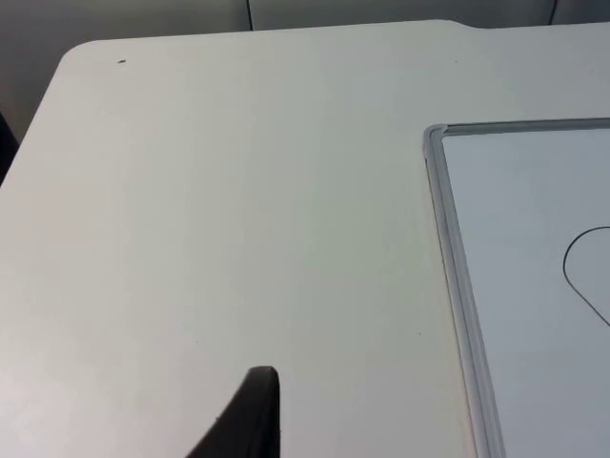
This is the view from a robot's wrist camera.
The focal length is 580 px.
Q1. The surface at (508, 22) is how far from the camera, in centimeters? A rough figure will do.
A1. Depth: 79 centimeters.

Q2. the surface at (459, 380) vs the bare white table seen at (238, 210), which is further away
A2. That's the bare white table seen at (238, 210).

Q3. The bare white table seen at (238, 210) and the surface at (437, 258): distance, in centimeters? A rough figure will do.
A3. 18 centimeters or so.

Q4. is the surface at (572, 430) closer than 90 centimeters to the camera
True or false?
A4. true

